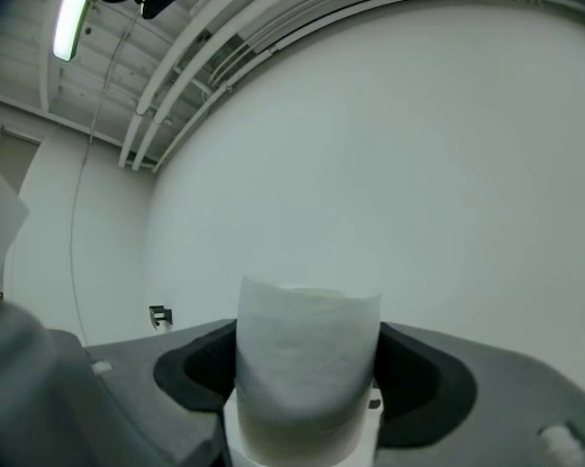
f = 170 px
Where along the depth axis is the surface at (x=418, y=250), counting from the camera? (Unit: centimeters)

Estimated at 28.5 centimeters.

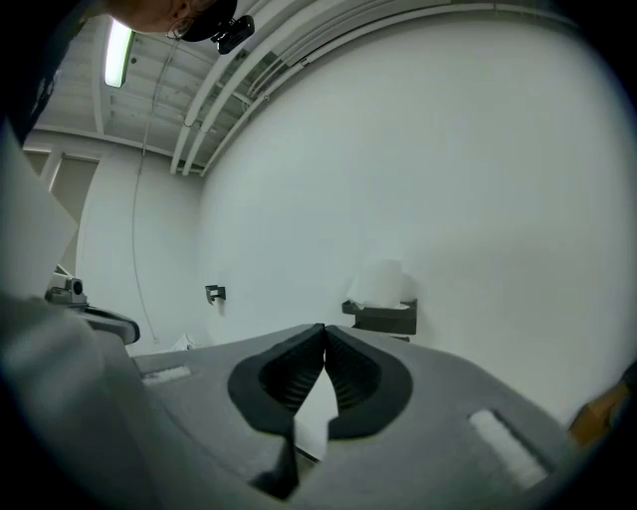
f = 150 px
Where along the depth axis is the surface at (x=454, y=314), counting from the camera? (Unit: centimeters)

Estimated at 26.9 centimeters.

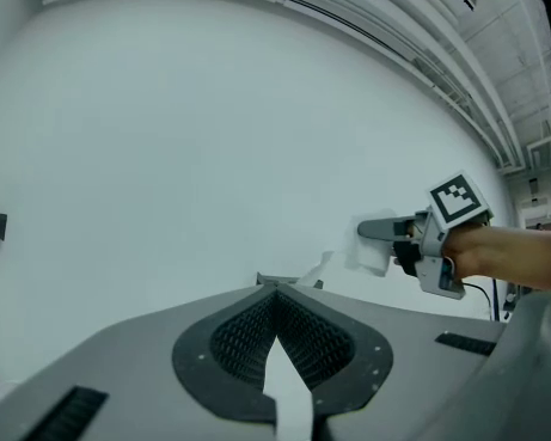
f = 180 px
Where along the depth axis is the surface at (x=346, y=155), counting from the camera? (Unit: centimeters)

Estimated at 67.5 centimeters.

